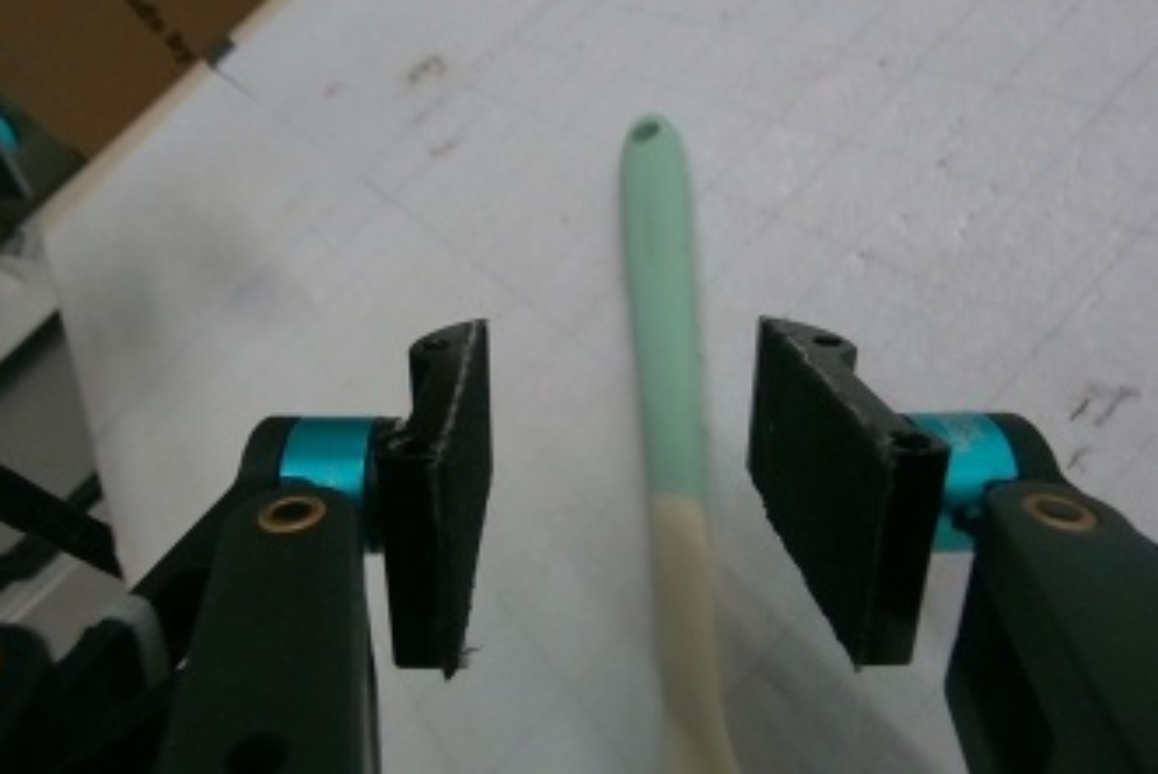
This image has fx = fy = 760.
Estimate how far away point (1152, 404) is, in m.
0.11
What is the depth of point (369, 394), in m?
0.19
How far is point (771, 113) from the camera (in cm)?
18.1
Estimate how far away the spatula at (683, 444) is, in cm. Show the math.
Actual size ~ 1.1 cm
Edges: (645, 448), (704, 443)
Size in the image = sqrt((704 - 645)**2 + (448 - 443)**2) = 59 px
Depth = focal length * actual size / size in the image = 760 * 1.1 / 59 = 14.2 cm
